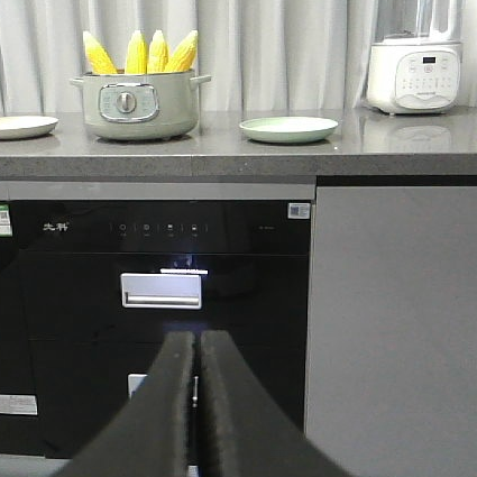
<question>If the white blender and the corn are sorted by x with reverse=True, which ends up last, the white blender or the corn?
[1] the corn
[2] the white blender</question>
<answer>1</answer>
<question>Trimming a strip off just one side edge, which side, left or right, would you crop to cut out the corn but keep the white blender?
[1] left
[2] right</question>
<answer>1</answer>
